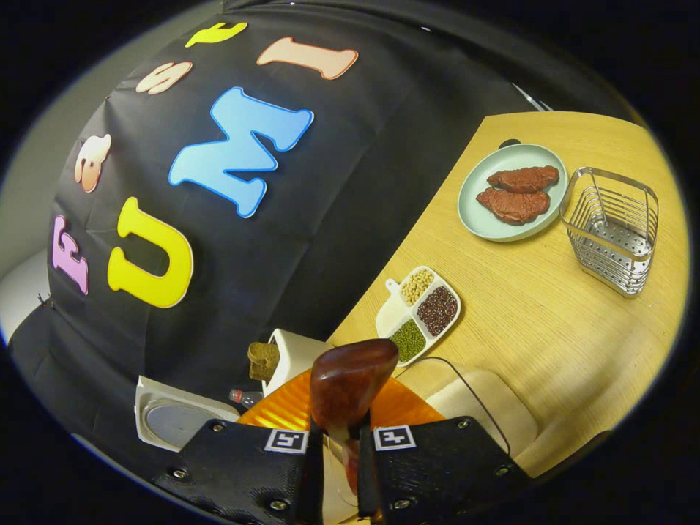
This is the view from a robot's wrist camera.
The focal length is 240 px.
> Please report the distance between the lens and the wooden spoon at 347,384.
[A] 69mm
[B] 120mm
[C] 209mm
[A]
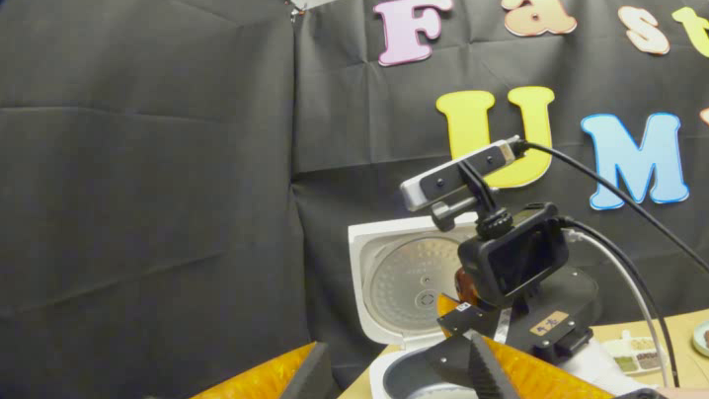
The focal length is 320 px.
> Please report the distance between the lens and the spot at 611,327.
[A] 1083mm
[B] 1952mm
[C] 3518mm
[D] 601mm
[D]
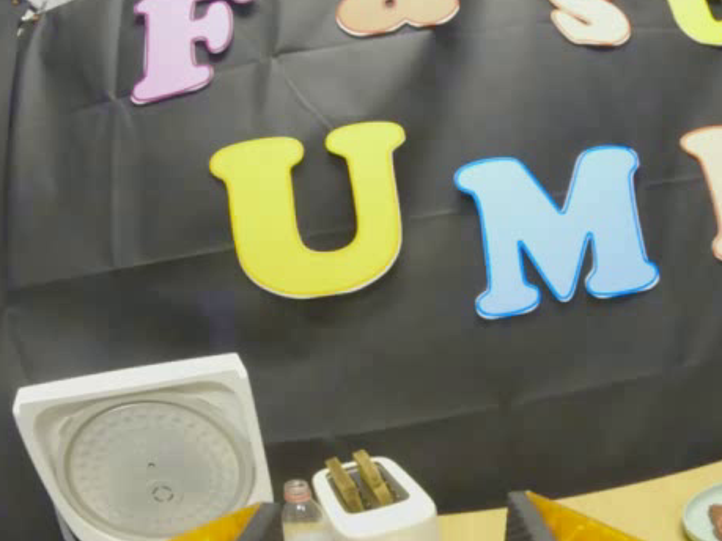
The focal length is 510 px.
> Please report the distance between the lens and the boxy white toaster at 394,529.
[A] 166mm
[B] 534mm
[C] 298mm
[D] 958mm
[B]
